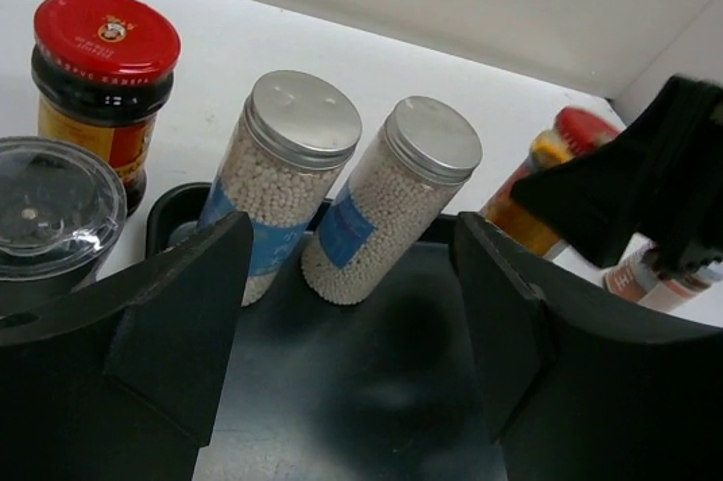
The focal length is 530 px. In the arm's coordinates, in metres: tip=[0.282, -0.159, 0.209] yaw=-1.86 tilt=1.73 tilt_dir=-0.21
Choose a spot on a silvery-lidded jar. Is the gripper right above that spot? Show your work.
Silvery-lidded jar: at (298, 130)
Where the gripper would land: (187, 463)
Gap right in the picture ≈ -0.009 m, ignoring height (the point only appears right of the landing spot because of the viewpoint)
Gap up in the picture ≈ 0.092 m
Picture right, in the arm's axes = (cos(yaw), sin(yaw)) = (cos(-1.86), sin(-1.86)) = (-0.285, -0.958)
Picture up, in the arm's axes = (-sin(yaw), cos(yaw)) = (0.958, -0.285)
Move = gap right * picture right + gap up * picture up = -0.009 * (-0.285, -0.958) + 0.092 * (0.958, -0.285) = (0.091, -0.018) m
Target = tip + move = (0.282, -0.159) + (0.091, -0.018) = (0.373, -0.177) m
Length of the move = sqrt(0.091^2 + (-0.018)^2) = 0.093 m
Lined up (within 0.02 m)? 0.093 >= 0.02, so no
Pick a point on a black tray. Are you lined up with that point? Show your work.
Black tray: at (360, 392)
Where the gripper would land: (187, 463)
Gap right in the picture ≈ 0.095 m
Gap up in the picture ≈ 0.055 m
Picture right, in the arm's axes = (cos(yaw), sin(yaw)) = (cos(-1.86), sin(-1.86)) = (-0.285, -0.958)
Picture up, in the arm's axes = (-sin(yaw), cos(yaw)) = (0.958, -0.285)
Move = gap right * picture right + gap up * picture up = 0.095 * (-0.285, -0.958) + 0.055 * (0.958, -0.285) = (0.026, -0.107) m
Target = tip + move = (0.282, -0.159) + (0.026, -0.107) = (0.308, -0.266) m
Length of the move = sqrt(0.026^2 + (-0.107)^2) = 0.110 m
Lined up (within 0.02 m)? 0.110 >= 0.02, so no
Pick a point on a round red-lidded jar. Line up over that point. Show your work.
Round red-lidded jar: at (105, 50)
Where the gripper would land: (187, 463)
Gap right in the picture ≈ -0.102 m
Gap up in the picture ≈ 0.118 m
Picture right, in the arm's axes = (cos(yaw), sin(yaw)) = (cos(-1.86), sin(-1.86)) = (-0.285, -0.958)
Picture up, in the arm's axes = (-sin(yaw), cos(yaw)) = (0.958, -0.285)
Move = gap right * picture right + gap up * picture up = -0.102 * (-0.285, -0.958) + 0.118 * (0.958, -0.285) = (0.142, 0.064) m
Target = tip + move = (0.282, -0.159) + (0.142, 0.064) = (0.424, -0.095) m
Length of the move = sqrt(0.142^2 + 0.064^2) = 0.156 m
Lined up before moving (within 0.02 m)? 0.156 >= 0.02, so no
